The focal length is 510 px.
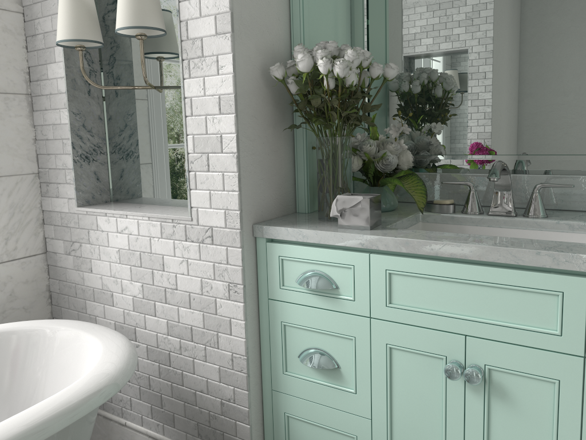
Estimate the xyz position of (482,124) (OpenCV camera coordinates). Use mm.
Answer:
(768, -300, 2054)

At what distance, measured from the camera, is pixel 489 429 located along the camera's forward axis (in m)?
1.47

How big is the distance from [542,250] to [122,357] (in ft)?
4.32

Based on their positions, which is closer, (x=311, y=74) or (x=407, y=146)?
(x=311, y=74)

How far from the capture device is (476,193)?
192 centimetres

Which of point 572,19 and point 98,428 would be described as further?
point 98,428

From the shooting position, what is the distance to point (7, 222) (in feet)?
7.52

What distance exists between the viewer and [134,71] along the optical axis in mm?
2230

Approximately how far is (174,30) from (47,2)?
62 centimetres

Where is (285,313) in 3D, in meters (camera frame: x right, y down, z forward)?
(-0.03, 0.41, 1.81)

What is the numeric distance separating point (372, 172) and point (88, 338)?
4.05 feet

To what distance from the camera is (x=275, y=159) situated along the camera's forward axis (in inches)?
76.4

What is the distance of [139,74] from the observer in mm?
2215

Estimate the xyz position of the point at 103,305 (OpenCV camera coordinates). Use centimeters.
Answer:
(-85, 48, 226)

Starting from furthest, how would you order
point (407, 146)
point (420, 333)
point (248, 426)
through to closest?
point (407, 146) → point (248, 426) → point (420, 333)

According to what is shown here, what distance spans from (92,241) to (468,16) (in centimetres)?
185

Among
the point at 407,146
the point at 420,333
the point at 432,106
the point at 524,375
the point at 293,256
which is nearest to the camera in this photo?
the point at 524,375

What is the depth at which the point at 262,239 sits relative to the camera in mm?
1833

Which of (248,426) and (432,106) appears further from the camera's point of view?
(432,106)

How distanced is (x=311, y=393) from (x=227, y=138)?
3.11 feet

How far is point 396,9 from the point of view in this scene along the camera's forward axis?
218 cm

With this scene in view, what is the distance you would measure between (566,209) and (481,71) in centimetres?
63

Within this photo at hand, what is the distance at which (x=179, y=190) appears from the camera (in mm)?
2169
